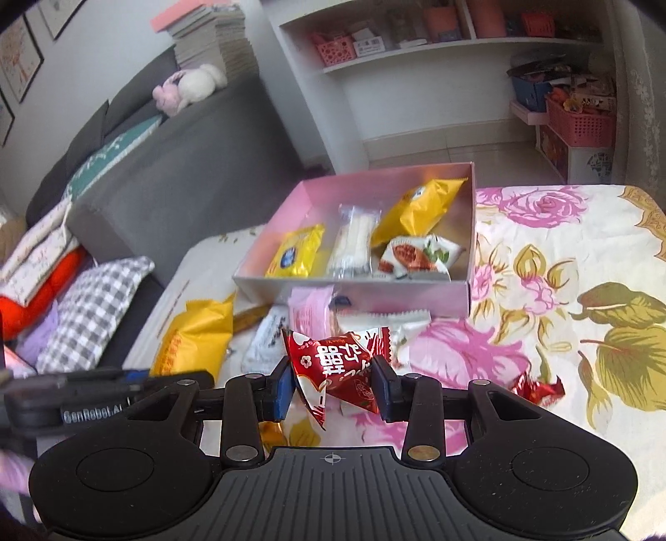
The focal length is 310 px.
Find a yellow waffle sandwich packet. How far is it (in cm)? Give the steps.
Position in the image: (421, 207)
Opposite edges: (402, 196), (434, 227)
Size in pixels = √((434 - 402)² + (227 - 196)²) = 45 px
Real size ≈ 4.7 cm
Distance from the camera = focal length × real size / size in pixels = 310 × 4.7 / 45 = 32.4 cm
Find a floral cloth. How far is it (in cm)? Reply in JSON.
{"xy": [570, 282], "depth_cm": 22.4}
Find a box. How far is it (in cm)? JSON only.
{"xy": [313, 202], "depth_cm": 45.3}
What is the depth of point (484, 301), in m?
0.249
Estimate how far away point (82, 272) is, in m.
0.534
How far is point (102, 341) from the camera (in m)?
0.380
